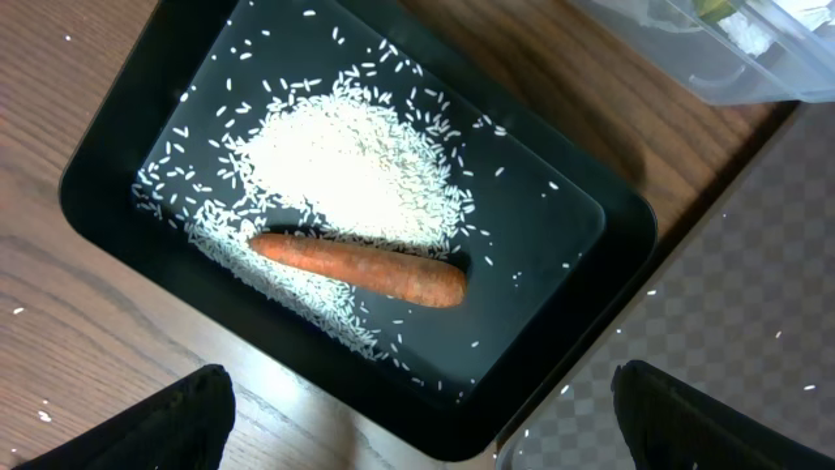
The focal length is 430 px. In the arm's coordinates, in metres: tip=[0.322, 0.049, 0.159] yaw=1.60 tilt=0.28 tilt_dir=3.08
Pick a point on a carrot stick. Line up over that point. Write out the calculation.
Carrot stick: at (419, 280)
Going straight down, the gripper lands at: (411, 242)
Error right in the picture ≈ 0.004 m
Error up in the picture ≈ -0.018 m
Picture right, in the arm's axes = (cos(yaw), sin(yaw)) = (cos(1.60), sin(1.60)) = (-0.029, 1.000)
Picture up, in the arm's axes = (-sin(yaw), cos(yaw)) = (-1.000, -0.029)
Move = error right × picture right + error up × picture up = 0.004 × (-0.029, 1.000) + (-0.018) × (-1.000, -0.029) = (0.018, 0.005) m
Target = tip + move = (0.322, 0.049) + (0.018, 0.005) = (0.340, 0.054) m
Distance to move = √(0.018² + 0.005²) = 0.019 m
Lined up before moving (within 0.02 m)? 0.019 < 0.02, so yes
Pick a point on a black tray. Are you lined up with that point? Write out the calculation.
Black tray: at (535, 319)
Going straight down, the gripper lands at: (411, 242)
Error right in the picture ≈ 0.079 m
Error up in the picture ≈ -0.048 m
Picture right, in the arm's axes = (cos(yaw), sin(yaw)) = (cos(1.60), sin(1.60)) = (-0.029, 1.000)
Picture up, in the arm's axes = (-sin(yaw), cos(yaw)) = (-1.000, -0.029)
Move = error right × picture right + error up × picture up = 0.079 × (-0.029, 1.000) + (-0.048) × (-1.000, -0.029) = (0.046, 0.080) m
Target = tip + move = (0.322, 0.049) + (0.046, 0.080) = (0.368, 0.129) m
Distance to move = √(0.046² + 0.080²) = 0.092 m
Lined up (within 0.02 m)? 0.092 ≥ 0.02, so no
